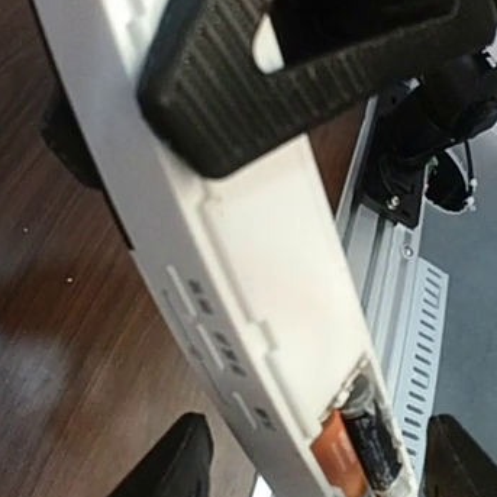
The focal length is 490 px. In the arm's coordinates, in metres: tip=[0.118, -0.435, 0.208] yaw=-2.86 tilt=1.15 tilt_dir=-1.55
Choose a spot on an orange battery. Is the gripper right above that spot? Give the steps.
Orange battery: at (333, 449)
Going straight down, the gripper lands at: (318, 438)
Gap right in the picture ≈ -0.003 m
Gap up in the picture ≈ -0.003 m
Picture right, in the arm's axes = (cos(yaw), sin(yaw)) = (cos(-2.86), sin(-2.86)) = (-0.961, -0.278)
Picture up, in the arm's axes = (-sin(yaw), cos(yaw)) = (0.278, -0.961)
Move = gap right × picture right + gap up × picture up = -0.003 × (-0.961, -0.278) + (-0.003) × (0.278, -0.961) = (0.002, 0.004) m
New position = tip + move = (0.118, -0.435) + (0.002, 0.004) = (0.120, -0.431) m
Distance to move = √(0.002² + 0.004²) = 0.004 m
Lined up (within 0.02 m)? 0.004 < 0.02, so yes
